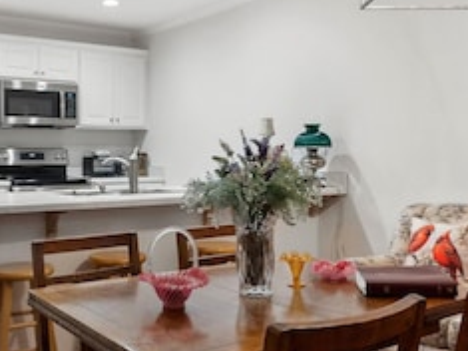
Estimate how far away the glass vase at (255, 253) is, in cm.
188.6
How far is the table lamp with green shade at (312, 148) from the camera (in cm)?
416.4
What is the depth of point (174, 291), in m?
1.714
